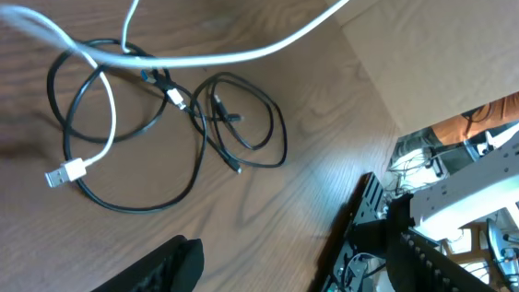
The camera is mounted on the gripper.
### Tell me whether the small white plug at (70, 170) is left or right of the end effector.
Left

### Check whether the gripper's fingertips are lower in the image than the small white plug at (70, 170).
Yes

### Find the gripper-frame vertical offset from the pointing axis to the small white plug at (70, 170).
Down by 5.9 cm

